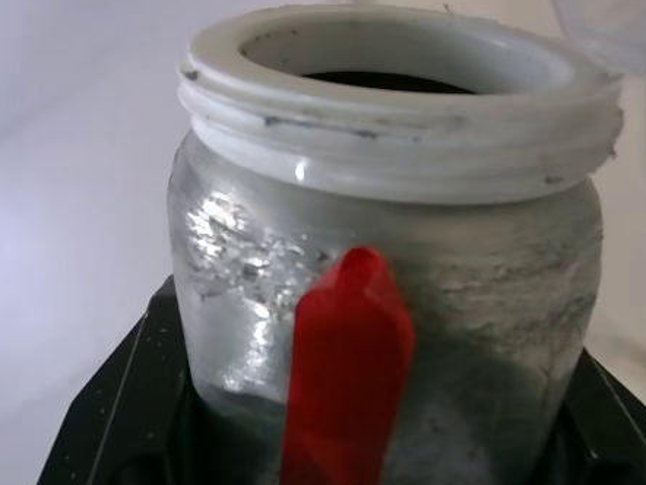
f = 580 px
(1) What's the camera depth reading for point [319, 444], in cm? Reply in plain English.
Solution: I'd estimate 5.6cm.
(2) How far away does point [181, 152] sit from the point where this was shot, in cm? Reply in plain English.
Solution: Somewhere near 6.3cm.
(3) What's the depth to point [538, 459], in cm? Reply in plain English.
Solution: Depth: 6.5cm.
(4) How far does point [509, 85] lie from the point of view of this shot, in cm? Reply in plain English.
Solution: 6.5cm.
